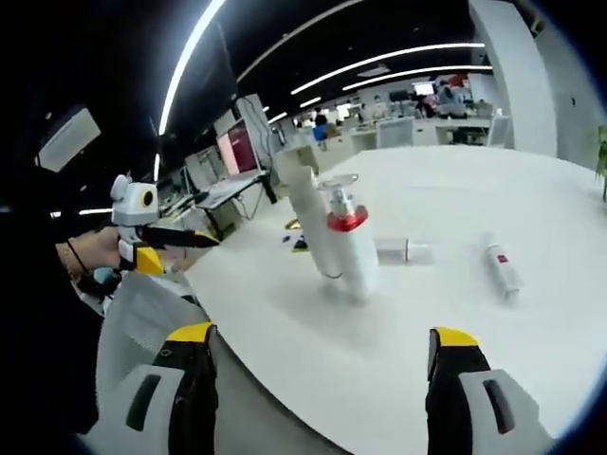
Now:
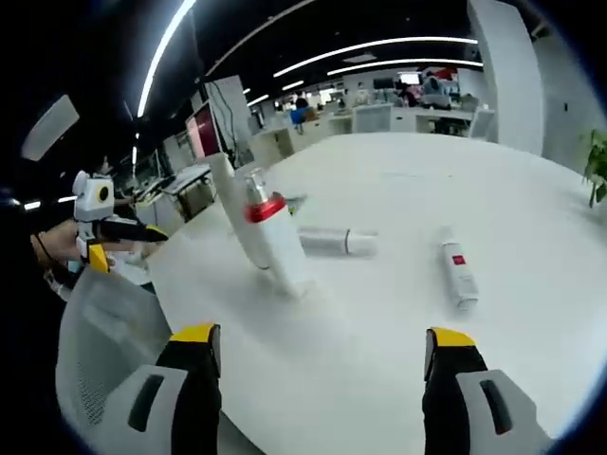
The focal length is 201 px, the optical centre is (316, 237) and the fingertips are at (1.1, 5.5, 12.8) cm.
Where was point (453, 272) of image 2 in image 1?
[500, 270]
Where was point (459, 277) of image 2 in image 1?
[505, 273]
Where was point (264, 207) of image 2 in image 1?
[350, 218]
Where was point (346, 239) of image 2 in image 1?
[406, 248]
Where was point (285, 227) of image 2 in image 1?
[367, 236]
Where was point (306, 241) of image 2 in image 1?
[377, 250]
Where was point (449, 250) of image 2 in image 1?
[494, 252]
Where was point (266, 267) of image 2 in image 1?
[337, 276]
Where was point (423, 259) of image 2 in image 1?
[472, 261]
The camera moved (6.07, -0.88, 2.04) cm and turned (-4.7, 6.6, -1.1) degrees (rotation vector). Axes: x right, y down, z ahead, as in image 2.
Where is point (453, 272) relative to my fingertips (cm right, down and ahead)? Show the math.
Same point in image 1: (500, 270)
Lens distortion: too large to triangulate
Estimated depth ≈ 18.1 cm
Right of the camera ≈ 15.1 cm
Down from the camera ≈ 3.9 cm
Offset = (right, down, depth) - fingertips = (15.1, 3.9, 18.1) - (1.1, 5.5, 12.8) = (14.0, -1.6, 5.3) cm
Between the fingers? no
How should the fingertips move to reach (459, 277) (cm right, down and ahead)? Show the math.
Same point in image 1: (505, 273)
Lens distortion: too large to triangulate
Estimated depth ≈ 17.3 cm
Right of the camera ≈ 15.5 cm
Down from the camera ≈ 4.3 cm
Offset = (right, down, depth) - fingertips = (15.5, 4.3, 17.3) - (1.1, 5.5, 12.8) = (14.4, -1.2, 4.5) cm
Between the fingers? no
